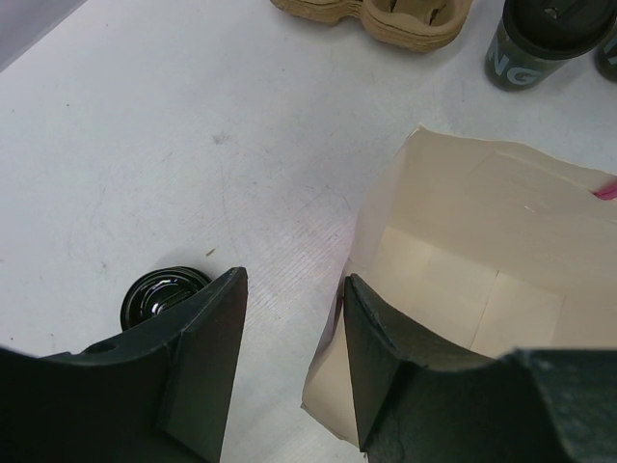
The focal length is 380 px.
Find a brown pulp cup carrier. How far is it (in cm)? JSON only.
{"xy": [422, 26], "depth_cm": 36.4}
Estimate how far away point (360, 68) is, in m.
0.425
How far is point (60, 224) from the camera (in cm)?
43.4
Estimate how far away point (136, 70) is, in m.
0.450
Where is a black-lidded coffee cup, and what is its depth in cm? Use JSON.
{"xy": [541, 34], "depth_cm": 31.0}
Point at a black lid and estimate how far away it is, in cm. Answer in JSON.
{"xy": [159, 289], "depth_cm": 37.1}
